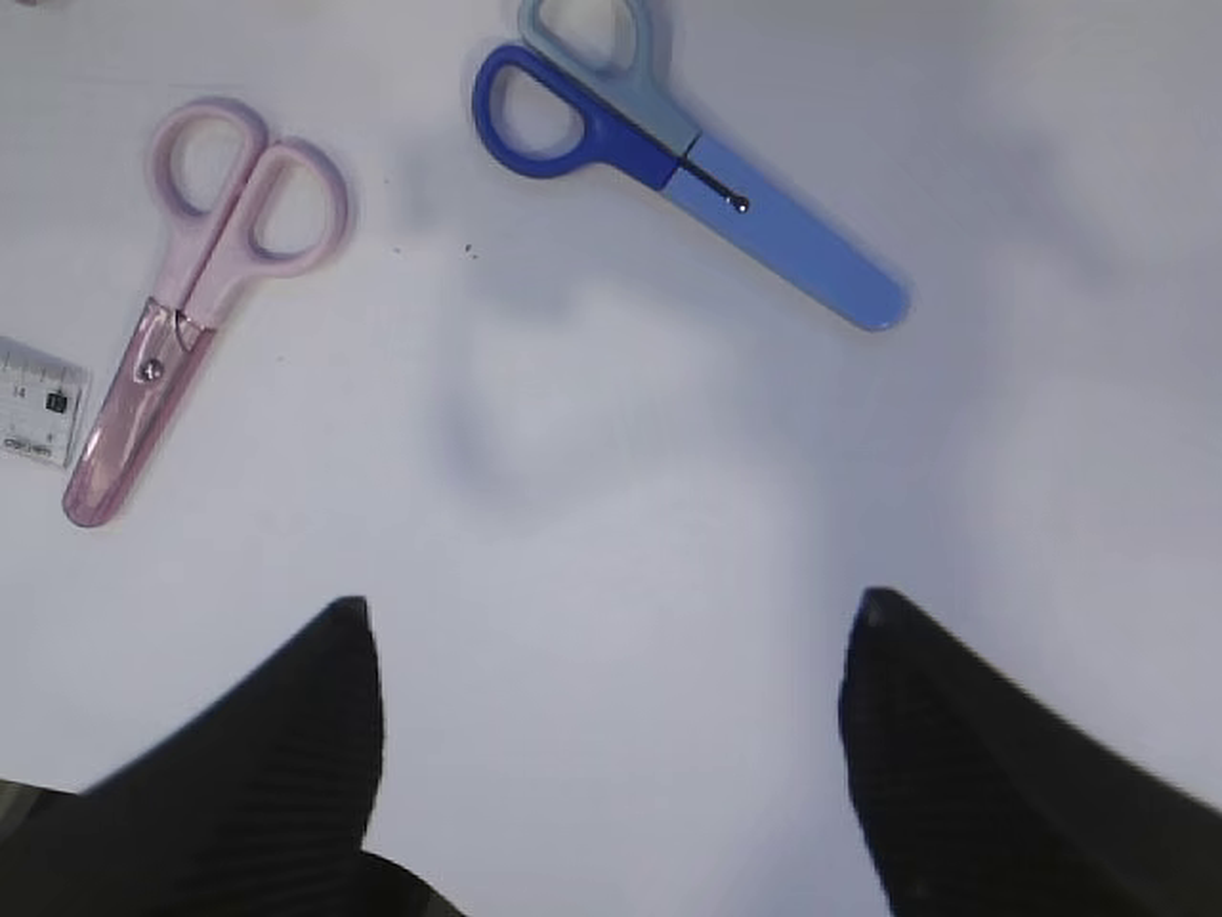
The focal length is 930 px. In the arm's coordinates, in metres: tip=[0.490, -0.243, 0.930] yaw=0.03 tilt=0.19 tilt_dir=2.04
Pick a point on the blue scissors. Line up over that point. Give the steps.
Blue scissors: at (695, 172)
Going straight down, the gripper lands at: (638, 390)
Gap right in the picture ~ 0.015 m
Gap up in the picture ~ 0.057 m
Picture right, in the arm's axes = (cos(yaw), sin(yaw)) = (cos(0.03), sin(0.03)) = (1.000, 0.030)
Picture up, in the arm's axes = (-sin(yaw), cos(yaw)) = (-0.030, 1.000)
Move = gap right * picture right + gap up * picture up = 0.015 * (1.000, 0.030) + 0.057 * (-0.030, 1.000) = (0.013, 0.057) m
New position = tip + move = (0.490, -0.243) + (0.013, 0.057) = (0.503, -0.186) m
Distance to move = sqrt(0.013**2 + 0.057**2) = 0.058 m
Lined up before moving (within 0.02 m)? 0.058 >= 0.02, so no
